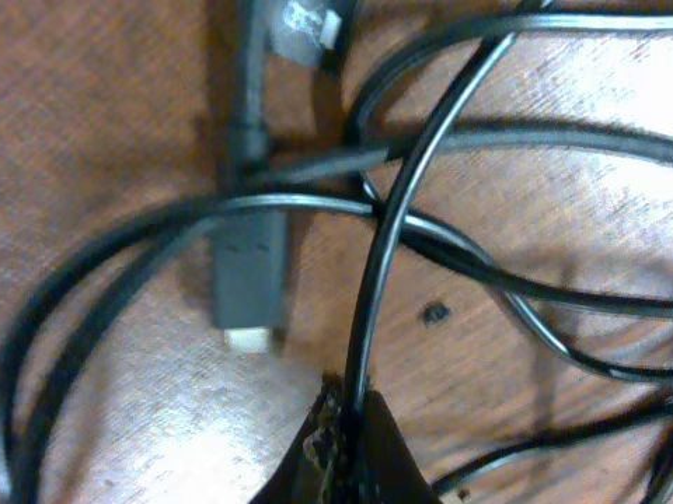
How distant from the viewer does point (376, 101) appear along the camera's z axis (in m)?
0.07

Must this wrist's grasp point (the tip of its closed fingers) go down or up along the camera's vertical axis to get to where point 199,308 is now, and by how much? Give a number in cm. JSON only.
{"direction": "up", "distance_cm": 2.3}

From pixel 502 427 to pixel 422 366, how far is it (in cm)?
3.0

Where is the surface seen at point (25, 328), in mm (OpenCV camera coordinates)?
(-54, 13, 81)

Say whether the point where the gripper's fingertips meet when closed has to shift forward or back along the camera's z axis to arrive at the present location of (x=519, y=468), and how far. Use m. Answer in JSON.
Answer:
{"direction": "forward", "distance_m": 0.019}

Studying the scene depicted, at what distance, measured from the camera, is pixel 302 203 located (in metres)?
0.07

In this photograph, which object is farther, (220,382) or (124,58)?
(220,382)

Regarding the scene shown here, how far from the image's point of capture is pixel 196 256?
8.1cm

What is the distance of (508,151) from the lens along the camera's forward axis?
7.7cm

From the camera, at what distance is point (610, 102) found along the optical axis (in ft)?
0.24

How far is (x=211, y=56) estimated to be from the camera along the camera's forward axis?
0.221 feet

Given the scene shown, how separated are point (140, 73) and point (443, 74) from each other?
0.149 feet

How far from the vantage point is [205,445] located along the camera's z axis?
10.1cm

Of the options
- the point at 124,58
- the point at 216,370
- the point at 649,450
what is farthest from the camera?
the point at 649,450

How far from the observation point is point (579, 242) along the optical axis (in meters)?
0.09

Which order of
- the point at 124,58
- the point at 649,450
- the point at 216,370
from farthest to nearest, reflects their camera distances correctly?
the point at 649,450
the point at 216,370
the point at 124,58

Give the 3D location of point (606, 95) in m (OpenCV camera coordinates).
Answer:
(0.045, -0.026, 0.074)

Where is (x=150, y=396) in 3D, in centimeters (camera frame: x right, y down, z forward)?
(-3.8, 2.9, 9.4)

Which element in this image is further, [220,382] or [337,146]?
[220,382]

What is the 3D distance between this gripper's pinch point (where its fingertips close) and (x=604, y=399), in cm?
6.2

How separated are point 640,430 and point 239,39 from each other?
0.13 metres

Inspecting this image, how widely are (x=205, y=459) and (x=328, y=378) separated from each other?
3.5cm

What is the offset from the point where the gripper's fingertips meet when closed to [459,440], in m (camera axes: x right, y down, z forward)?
(0.025, 0.011, 0.012)

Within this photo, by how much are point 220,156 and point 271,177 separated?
0.039 ft

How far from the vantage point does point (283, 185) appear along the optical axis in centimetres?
6.8

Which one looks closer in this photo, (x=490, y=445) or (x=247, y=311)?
(x=247, y=311)

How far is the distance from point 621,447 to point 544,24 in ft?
0.35
